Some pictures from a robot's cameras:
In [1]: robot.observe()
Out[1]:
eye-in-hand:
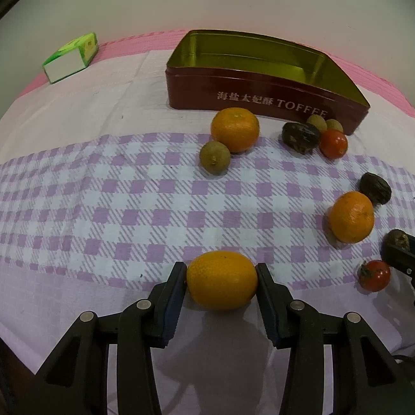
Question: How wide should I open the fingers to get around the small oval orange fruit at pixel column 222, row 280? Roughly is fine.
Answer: 39 mm

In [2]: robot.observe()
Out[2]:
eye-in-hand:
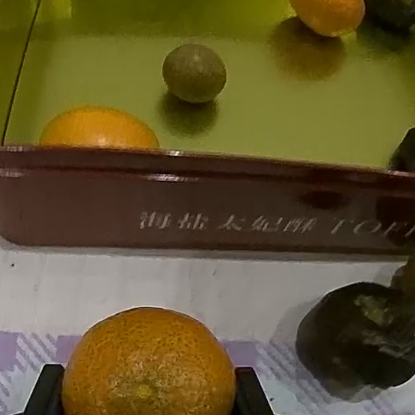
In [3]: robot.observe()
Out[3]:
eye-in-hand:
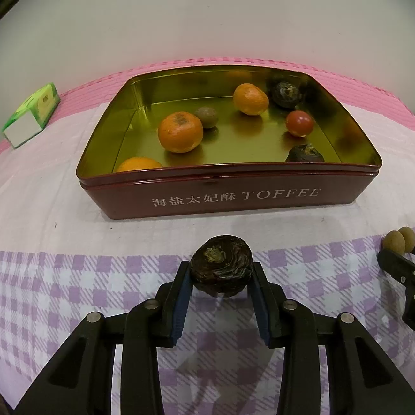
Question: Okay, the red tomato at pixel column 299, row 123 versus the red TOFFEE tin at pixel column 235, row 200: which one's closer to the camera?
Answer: the red TOFFEE tin

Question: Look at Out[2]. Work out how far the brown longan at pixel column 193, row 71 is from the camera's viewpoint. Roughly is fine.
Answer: 171 mm

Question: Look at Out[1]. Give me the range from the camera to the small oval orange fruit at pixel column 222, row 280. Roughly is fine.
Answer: 97 mm

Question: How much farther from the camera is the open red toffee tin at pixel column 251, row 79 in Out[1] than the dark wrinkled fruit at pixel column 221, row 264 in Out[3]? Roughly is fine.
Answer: 41 mm

